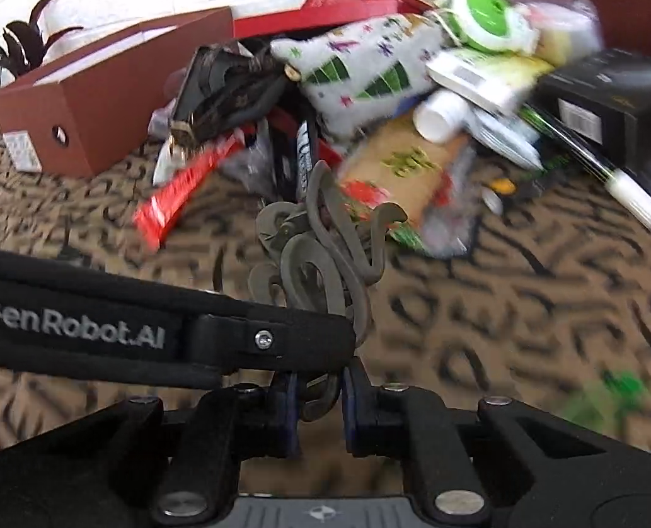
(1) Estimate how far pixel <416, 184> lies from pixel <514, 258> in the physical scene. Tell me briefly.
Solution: Roughly 8.0 centimetres in a straight line.
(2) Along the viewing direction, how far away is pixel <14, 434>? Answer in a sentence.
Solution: Its depth is about 20.7 centimetres.
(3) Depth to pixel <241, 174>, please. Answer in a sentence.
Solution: Pixel <241, 174> sits about 33.4 centimetres away.
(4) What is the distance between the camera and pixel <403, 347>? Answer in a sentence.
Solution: The camera is 22.6 centimetres from pixel <403, 347>.
